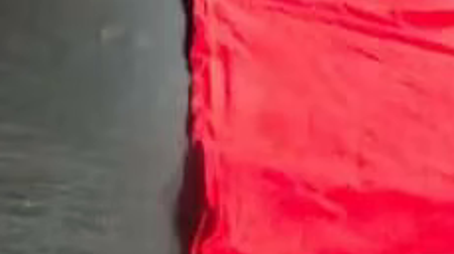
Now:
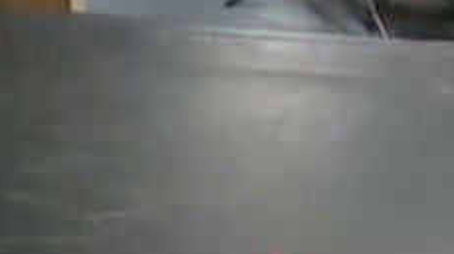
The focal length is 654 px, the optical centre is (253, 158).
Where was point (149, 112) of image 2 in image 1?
out of view
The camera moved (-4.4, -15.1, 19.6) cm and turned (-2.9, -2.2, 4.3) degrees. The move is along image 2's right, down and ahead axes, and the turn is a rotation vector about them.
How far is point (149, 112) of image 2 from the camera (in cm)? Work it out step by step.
Match in image 1: out of view, so can't triangulate
Estimated depth ≈ 31.1 cm
